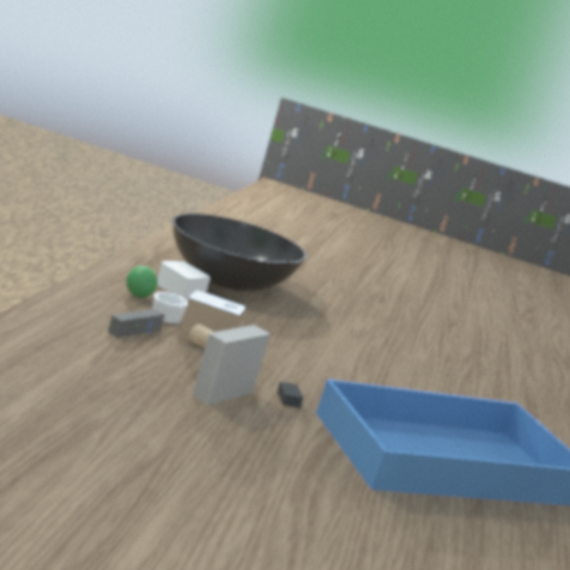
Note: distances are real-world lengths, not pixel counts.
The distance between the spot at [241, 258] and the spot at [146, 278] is 14 cm.
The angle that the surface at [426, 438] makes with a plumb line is 90°.
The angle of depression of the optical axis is 16°.
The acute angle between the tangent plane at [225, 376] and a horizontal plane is 89°.
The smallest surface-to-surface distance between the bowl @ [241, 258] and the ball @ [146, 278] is 9 cm.
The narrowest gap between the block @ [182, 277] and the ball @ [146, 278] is 4 cm.
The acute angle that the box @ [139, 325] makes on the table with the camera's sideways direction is 53°.
